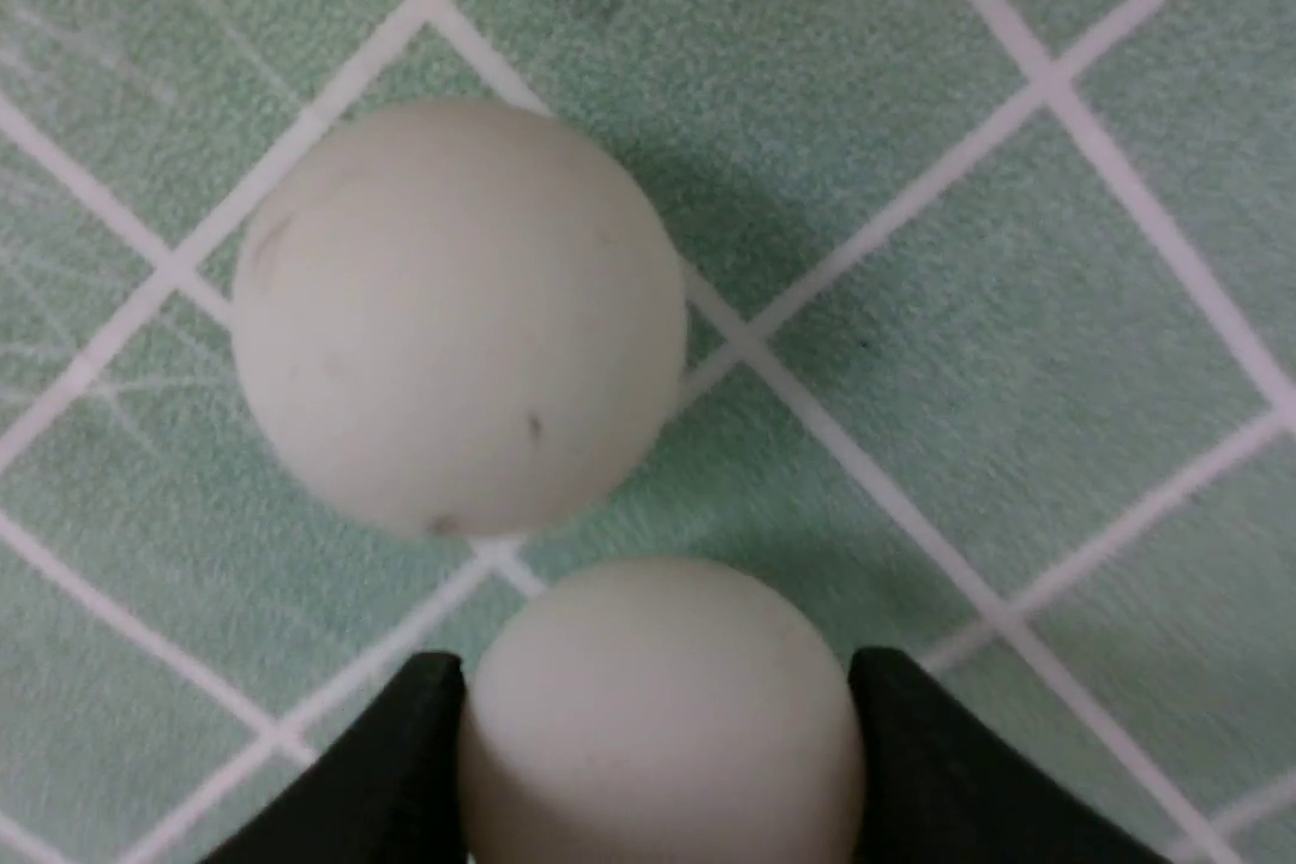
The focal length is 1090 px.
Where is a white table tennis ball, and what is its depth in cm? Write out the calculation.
Position in the image: (457, 298)
Edges: (233, 318), (685, 318)
Span in the image = 685 - 233 = 452 px
Real span ≈ 3.7 cm
Distance = focal length · real span / span in the image = 1090 · 3.7 / 452 = 8.9 cm
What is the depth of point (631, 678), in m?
0.095
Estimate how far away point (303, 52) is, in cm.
10.8
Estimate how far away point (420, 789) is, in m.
0.096
